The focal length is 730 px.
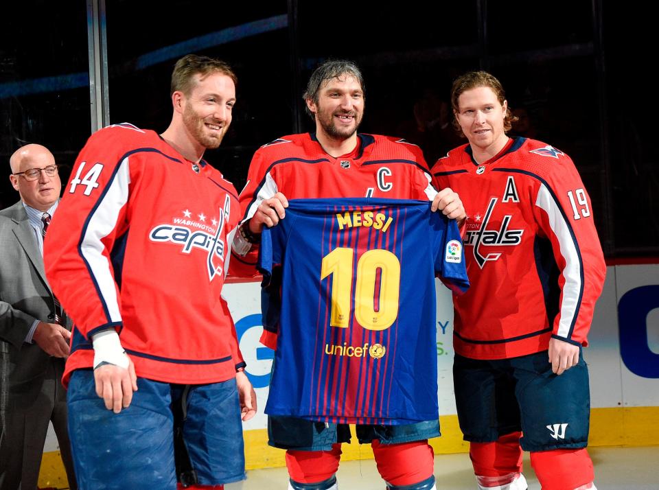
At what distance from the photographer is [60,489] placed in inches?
146

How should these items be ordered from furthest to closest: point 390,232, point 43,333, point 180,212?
point 43,333 → point 390,232 → point 180,212

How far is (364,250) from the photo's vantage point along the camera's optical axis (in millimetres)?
2254

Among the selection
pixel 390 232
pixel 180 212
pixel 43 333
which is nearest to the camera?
pixel 180 212

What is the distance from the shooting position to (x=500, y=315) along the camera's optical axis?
2.38 m

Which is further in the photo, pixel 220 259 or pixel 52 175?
pixel 52 175

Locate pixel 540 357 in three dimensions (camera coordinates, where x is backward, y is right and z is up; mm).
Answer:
(-2352, 681, -362)

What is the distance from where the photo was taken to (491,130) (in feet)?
8.05

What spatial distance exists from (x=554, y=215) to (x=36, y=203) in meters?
2.02

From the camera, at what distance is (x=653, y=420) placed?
418 cm

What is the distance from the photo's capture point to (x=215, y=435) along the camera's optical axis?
1.89 m

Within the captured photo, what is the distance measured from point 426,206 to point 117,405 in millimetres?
1106

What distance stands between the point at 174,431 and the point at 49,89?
9.84ft

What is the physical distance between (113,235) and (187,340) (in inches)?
12.6

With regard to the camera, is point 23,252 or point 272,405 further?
point 23,252

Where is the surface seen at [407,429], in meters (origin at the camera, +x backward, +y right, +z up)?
(-2.23, 0.24, -0.57)

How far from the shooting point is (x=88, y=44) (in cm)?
380

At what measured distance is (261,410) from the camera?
3.93 m

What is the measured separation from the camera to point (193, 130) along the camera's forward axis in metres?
1.96

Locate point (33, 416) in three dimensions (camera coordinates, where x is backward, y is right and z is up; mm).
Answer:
(-2928, -1189, -688)

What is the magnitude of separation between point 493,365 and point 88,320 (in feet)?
4.39

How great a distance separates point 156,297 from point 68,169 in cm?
271

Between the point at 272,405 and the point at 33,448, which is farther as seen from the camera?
the point at 33,448
